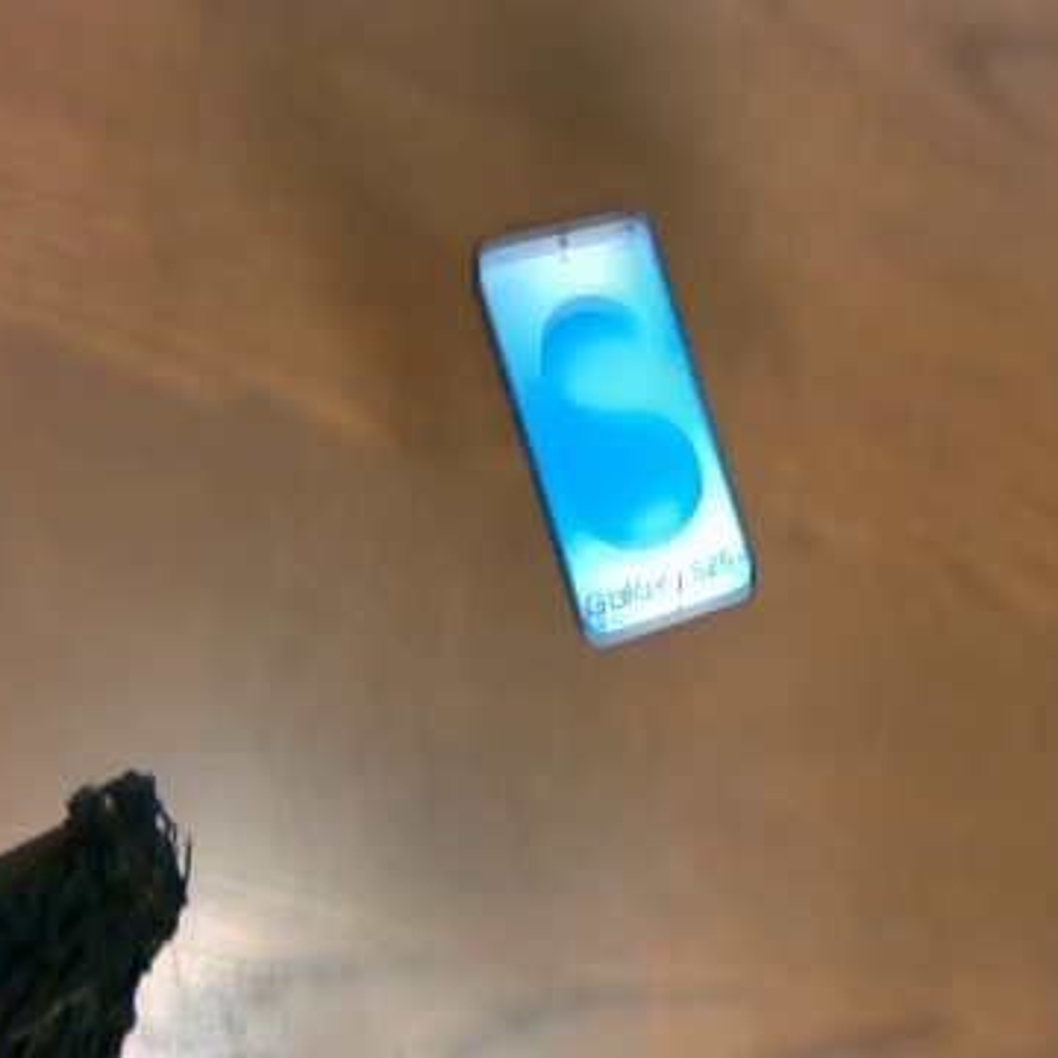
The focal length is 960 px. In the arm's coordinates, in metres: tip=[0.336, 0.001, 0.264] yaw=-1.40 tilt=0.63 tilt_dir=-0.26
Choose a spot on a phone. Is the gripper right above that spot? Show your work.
Phone: at (574, 289)
Spot straight below the gripper: (413, 692)
Gap right in the picture ≈ 0.057 m
Gap up in the picture ≈ 0.158 m
Picture right, in the arm's axes = (cos(yaw), sin(yaw)) = (cos(-1.40), sin(-1.40)) = (0.170, -0.985)
Picture up, in the arm's axes = (-sin(yaw), cos(yaw)) = (0.985, 0.170)
Move = gap right * picture right + gap up * picture up = 0.057 * (0.170, -0.985) + 0.158 * (0.985, 0.170) = (0.165, -0.029) m
Target = tip + move = (0.336, 0.001) + (0.165, -0.029) = (0.501, -0.028) m
Distance to move = sqrt(0.165^2 + (-0.029)^2) = 0.168 m
Lined up (within 0.02 m)? 0.168 >= 0.02, so no
